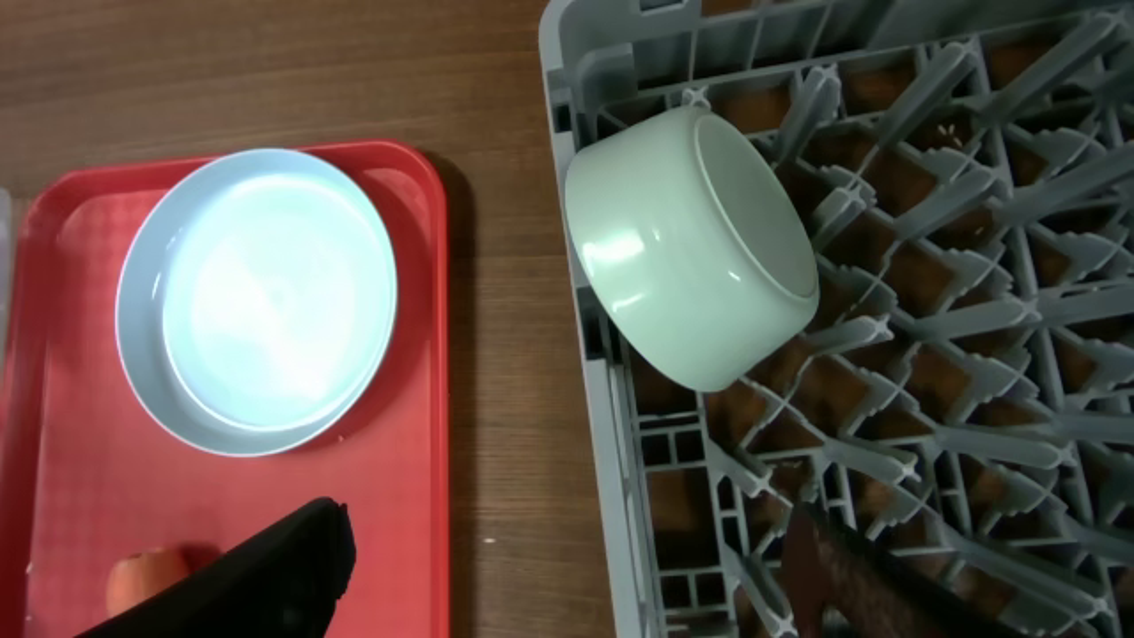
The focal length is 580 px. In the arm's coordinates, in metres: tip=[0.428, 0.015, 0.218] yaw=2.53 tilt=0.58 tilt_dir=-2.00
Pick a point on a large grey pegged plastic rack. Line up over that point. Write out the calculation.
Large grey pegged plastic rack: pixel (993, 266)
Where the gripper would land: (602, 456)
Gap right in the picture ≈ 0.180 m
Gap up in the picture ≈ 0.083 m
Picture right, in the arm's axes = (cos(yaw), sin(yaw)) = (cos(2.53), sin(2.53)) = (-0.819, 0.574)
Picture up, in the arm's axes = (-sin(yaw), cos(yaw)) = (-0.574, -0.819)
Move = gap right * picture right + gap up * picture up = 0.180 * (-0.819, 0.574) + 0.083 * (-0.574, -0.819) = (-0.195, 0.035) m
Goal = tip + move = (0.428, 0.015) + (-0.195, 0.035) = (0.233, 0.050) m
Distance to move = sqrt((-0.195)^2 + 0.035^2) = 0.198 m
Lined up already (within 0.02 m)? 0.198 >= 0.02, so no
